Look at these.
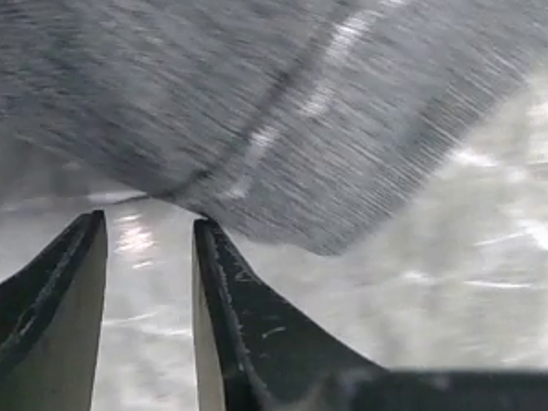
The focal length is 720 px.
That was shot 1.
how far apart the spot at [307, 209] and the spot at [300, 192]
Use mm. 6 mm
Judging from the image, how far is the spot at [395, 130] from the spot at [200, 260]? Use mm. 71 mm
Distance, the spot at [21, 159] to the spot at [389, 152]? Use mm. 89 mm
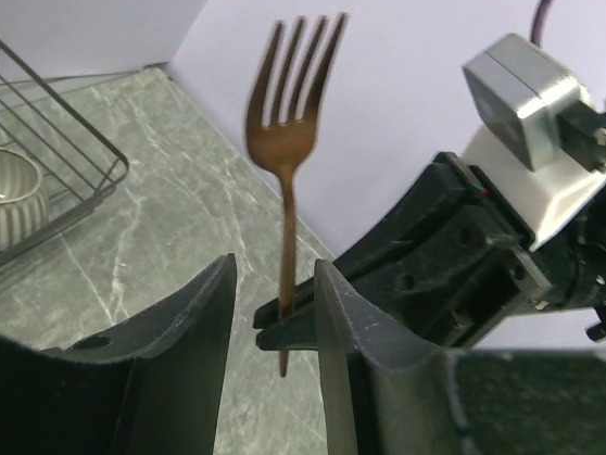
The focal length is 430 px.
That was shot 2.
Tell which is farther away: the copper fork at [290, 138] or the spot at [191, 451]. the copper fork at [290, 138]
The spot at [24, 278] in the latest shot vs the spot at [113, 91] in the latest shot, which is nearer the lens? the spot at [24, 278] in the latest shot
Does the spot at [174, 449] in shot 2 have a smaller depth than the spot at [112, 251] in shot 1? yes
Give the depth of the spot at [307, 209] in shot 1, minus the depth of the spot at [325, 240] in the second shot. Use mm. -704 mm
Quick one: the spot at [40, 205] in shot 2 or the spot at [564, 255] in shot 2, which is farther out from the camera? the spot at [40, 205] in shot 2
